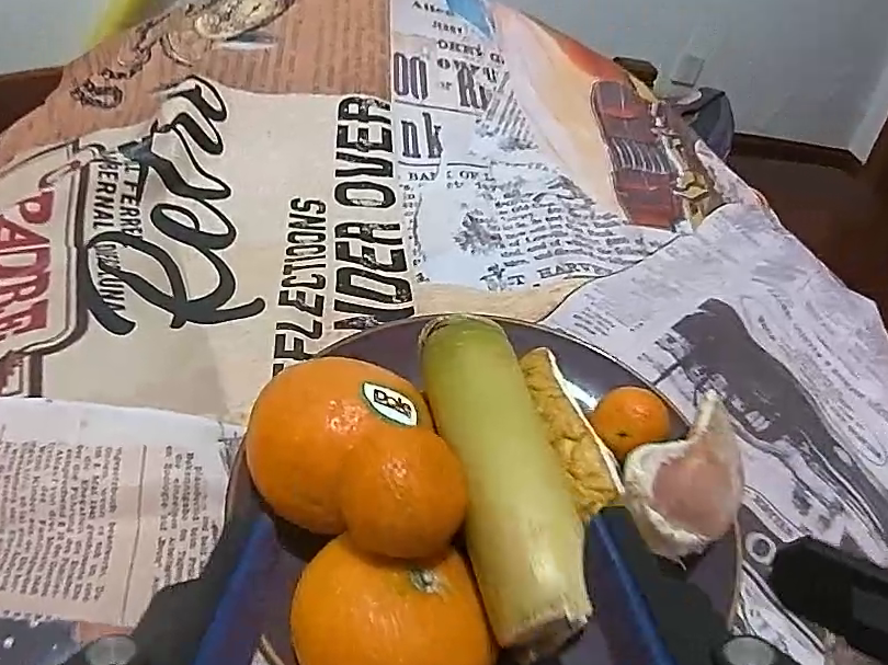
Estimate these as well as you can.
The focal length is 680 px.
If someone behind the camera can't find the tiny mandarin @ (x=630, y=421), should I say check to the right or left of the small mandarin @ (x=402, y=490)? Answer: right
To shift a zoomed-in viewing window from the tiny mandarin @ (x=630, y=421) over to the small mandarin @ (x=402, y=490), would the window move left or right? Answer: left
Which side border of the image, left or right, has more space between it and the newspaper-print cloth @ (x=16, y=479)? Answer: right
